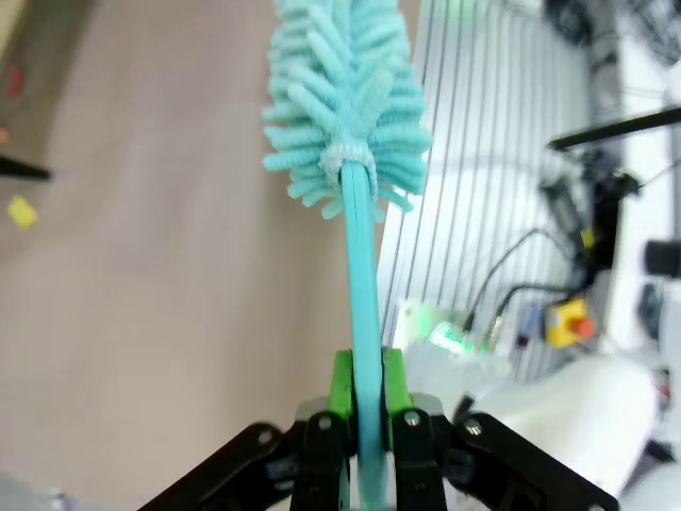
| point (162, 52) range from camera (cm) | 36 |
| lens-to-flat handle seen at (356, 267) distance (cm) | 13 |
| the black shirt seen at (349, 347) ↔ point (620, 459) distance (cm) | No black shirt in view. |
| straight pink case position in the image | No straight pink case visible. |
